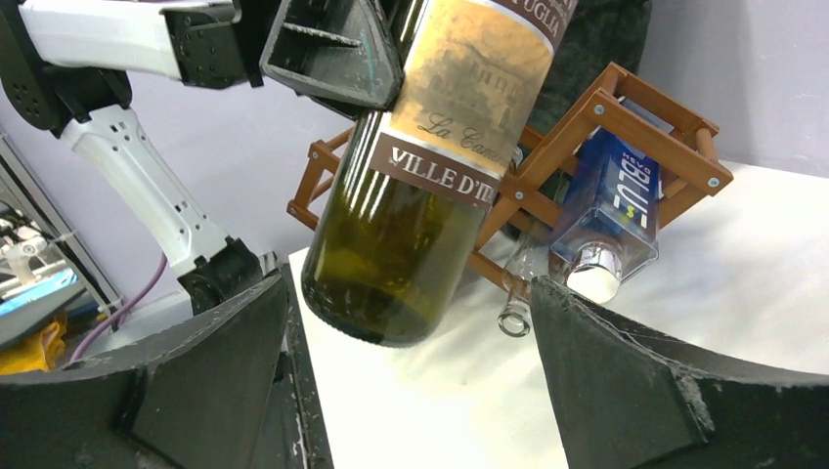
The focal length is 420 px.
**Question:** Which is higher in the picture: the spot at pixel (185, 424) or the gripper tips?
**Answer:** The gripper tips are higher in the picture.

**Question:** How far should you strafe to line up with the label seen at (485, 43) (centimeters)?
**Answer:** My estimate is 2.9 cm to the right.

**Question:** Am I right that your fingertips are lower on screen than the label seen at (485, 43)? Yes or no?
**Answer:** Yes.

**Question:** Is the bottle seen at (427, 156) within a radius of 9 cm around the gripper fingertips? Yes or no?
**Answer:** Yes

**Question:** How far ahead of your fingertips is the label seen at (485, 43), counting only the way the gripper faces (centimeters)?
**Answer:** 7.4 cm forward.

